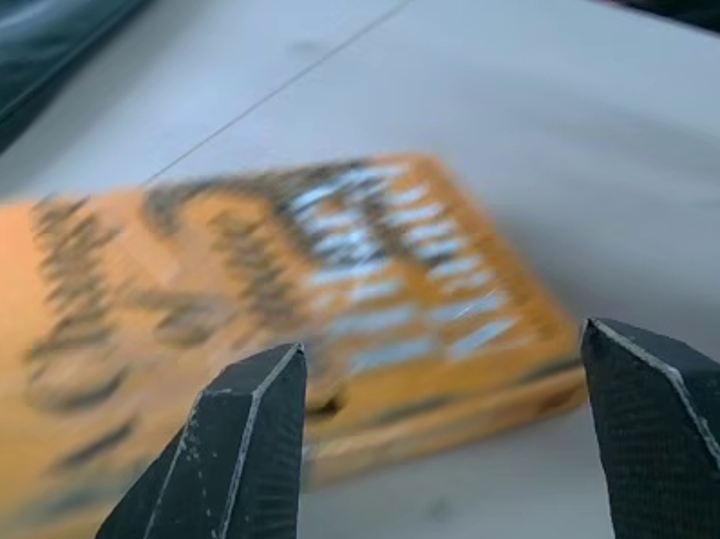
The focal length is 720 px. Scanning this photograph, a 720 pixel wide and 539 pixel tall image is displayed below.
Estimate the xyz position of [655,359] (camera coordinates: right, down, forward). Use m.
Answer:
(0.033, 0.010, 0.078)

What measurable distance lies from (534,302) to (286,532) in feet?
0.609

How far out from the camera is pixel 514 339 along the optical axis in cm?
23.2

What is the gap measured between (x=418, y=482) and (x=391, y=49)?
0.333 meters

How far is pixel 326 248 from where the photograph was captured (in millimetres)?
257

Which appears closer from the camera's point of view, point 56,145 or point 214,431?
point 214,431

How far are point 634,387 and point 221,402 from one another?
4.8 centimetres

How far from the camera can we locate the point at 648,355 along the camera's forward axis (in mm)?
80

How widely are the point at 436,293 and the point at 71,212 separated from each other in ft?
0.435

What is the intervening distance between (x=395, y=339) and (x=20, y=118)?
0.234 meters

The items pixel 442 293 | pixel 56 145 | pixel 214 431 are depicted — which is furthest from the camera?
pixel 56 145

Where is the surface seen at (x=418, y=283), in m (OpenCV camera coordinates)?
(0.020, 0.005, 0.248)

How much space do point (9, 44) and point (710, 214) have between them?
364 millimetres

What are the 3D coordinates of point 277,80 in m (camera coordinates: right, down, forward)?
(-0.046, -0.107, 0.416)

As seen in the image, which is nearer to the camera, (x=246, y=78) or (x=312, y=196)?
(x=312, y=196)

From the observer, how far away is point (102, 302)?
217mm

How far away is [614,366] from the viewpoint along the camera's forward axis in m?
0.091

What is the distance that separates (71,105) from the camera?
0.373 metres

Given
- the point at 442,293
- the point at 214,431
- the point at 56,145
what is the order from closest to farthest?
1. the point at 214,431
2. the point at 442,293
3. the point at 56,145

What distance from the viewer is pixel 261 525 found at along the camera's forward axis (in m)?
0.069

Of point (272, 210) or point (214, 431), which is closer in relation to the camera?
point (214, 431)

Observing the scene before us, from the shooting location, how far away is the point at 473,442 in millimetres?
216

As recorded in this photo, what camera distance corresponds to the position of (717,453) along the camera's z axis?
64 mm
